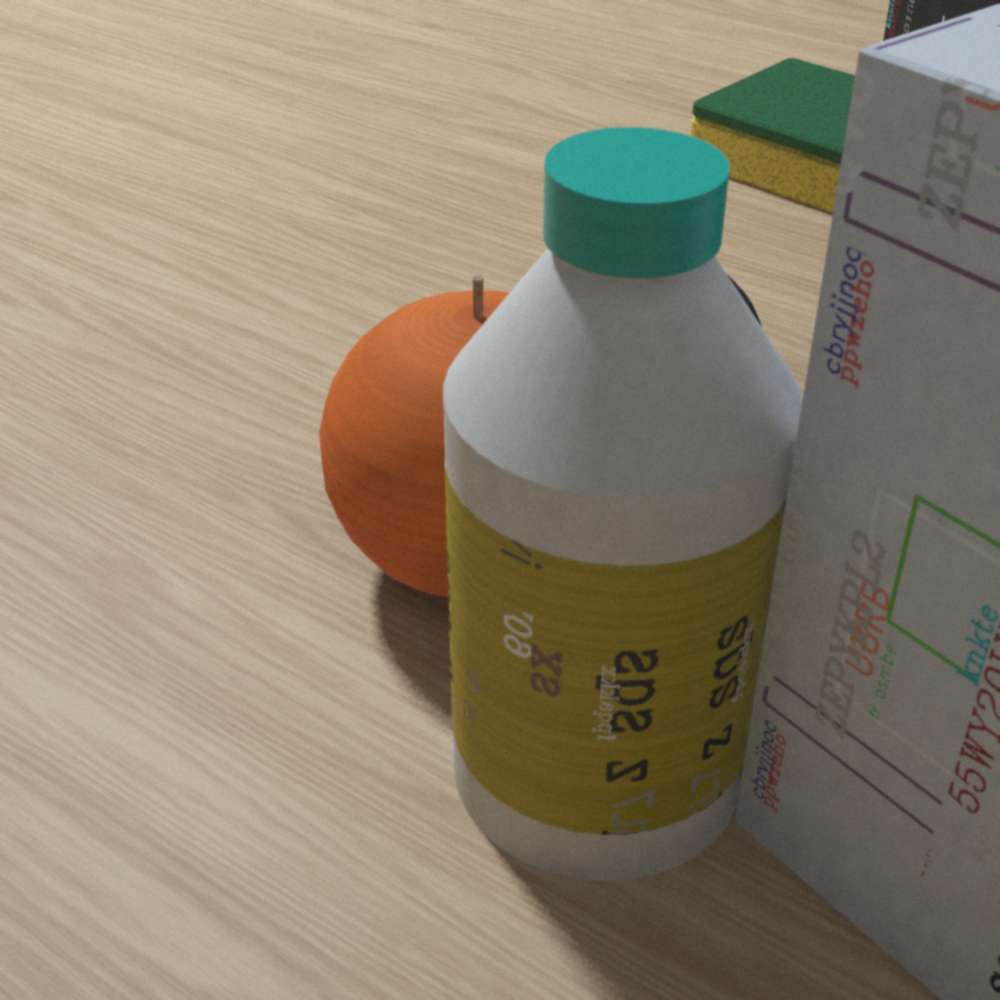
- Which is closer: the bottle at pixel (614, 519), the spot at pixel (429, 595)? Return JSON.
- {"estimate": "bottle at pixel (614, 519)"}
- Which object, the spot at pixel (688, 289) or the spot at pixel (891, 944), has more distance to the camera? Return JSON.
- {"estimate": "spot at pixel (891, 944)"}
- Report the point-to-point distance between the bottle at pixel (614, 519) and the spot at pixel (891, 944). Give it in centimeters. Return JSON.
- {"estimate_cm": 11.0}
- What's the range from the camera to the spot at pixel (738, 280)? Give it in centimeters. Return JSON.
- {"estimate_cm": 48.9}
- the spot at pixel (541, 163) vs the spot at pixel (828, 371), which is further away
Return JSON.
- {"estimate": "spot at pixel (541, 163)"}
